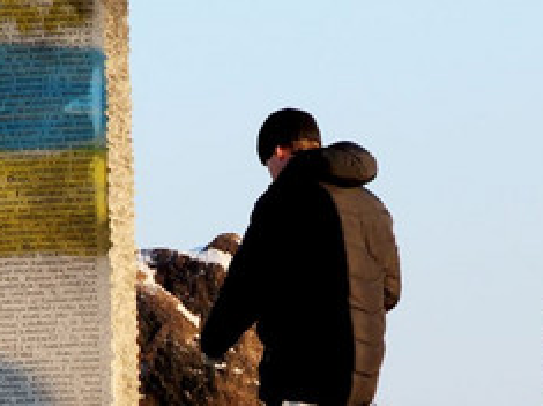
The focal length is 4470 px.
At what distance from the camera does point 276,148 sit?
60.5 ft

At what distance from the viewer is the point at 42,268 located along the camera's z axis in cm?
1990

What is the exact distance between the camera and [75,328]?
65.0 ft

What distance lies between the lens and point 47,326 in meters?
19.8

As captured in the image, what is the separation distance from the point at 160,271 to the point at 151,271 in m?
0.08

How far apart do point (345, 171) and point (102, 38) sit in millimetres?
2319

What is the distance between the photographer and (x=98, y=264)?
65.1 ft

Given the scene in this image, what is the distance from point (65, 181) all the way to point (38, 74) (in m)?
0.50

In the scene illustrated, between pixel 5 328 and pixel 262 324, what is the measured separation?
5.82ft

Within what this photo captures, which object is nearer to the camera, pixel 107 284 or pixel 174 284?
pixel 107 284

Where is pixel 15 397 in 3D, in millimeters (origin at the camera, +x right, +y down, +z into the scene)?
(-1139, 867, 19844)

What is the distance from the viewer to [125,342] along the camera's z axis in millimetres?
20006

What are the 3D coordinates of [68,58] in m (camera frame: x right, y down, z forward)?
(-0.91, -0.65, 19.99)

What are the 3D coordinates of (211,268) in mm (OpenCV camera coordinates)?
(-315, 345, 23449)

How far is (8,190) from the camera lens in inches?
786

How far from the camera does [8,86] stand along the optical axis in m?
20.0

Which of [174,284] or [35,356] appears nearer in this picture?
[35,356]

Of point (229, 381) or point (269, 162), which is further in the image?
point (229, 381)

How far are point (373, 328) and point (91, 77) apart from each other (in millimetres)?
2373

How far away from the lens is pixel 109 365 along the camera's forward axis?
776 inches

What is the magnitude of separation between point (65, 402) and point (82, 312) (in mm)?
406
